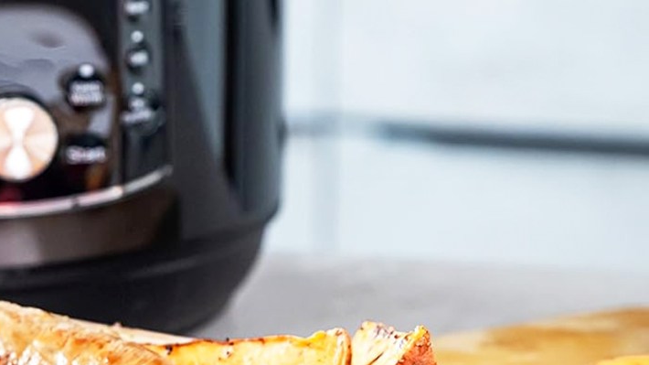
From the camera, how far is the silver control knob @ column 16, row 140? Roughly is fine. Write numbers in words.
Answer: one hundred four centimetres
